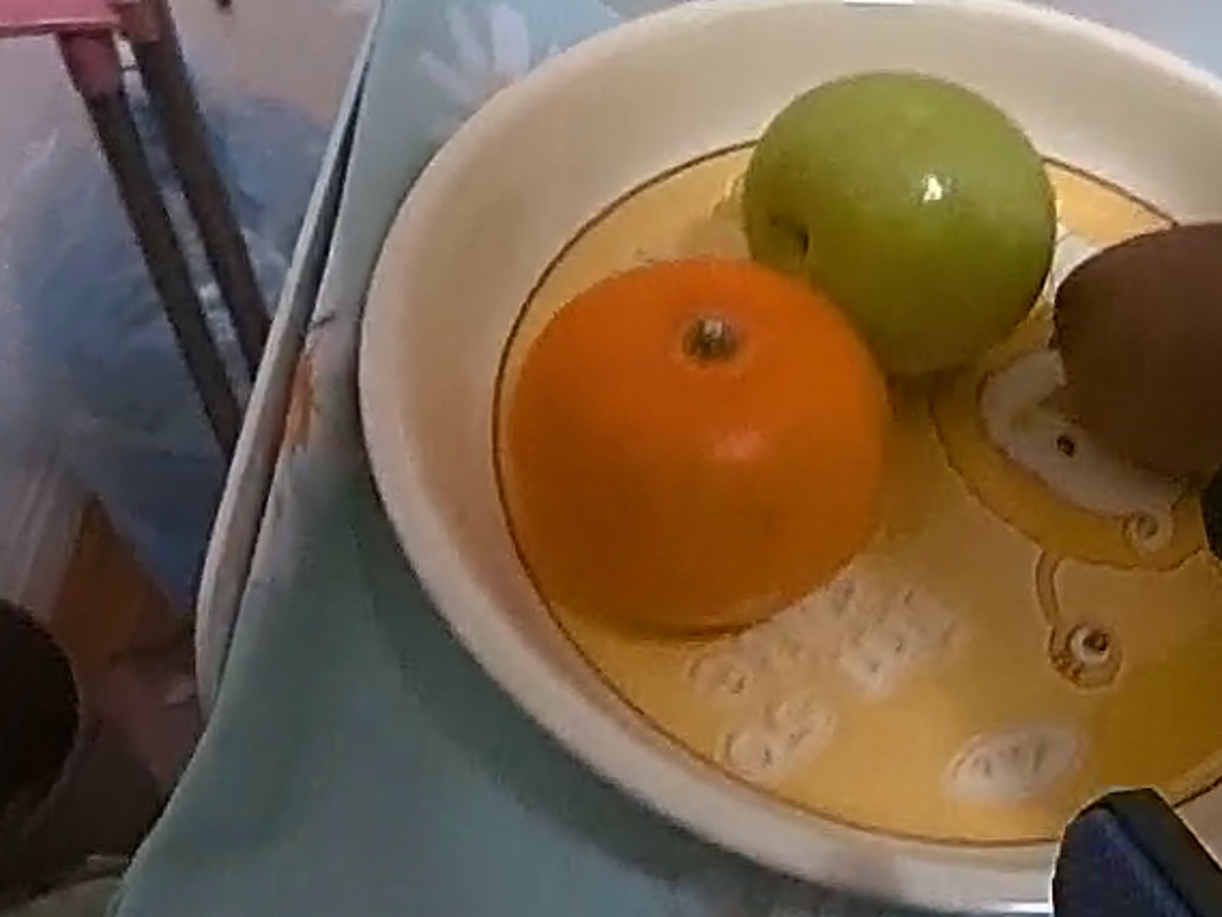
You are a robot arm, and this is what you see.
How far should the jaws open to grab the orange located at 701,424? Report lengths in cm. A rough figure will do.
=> Somewhere near 6 centimetres.
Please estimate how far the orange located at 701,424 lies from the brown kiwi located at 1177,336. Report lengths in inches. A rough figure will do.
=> About 3 inches apart.
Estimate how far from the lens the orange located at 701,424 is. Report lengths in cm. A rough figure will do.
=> About 18 centimetres from the camera.
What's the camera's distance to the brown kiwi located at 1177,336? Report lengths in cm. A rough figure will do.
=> Its depth is about 20 centimetres.
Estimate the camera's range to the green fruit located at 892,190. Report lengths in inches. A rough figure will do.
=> 8 inches.
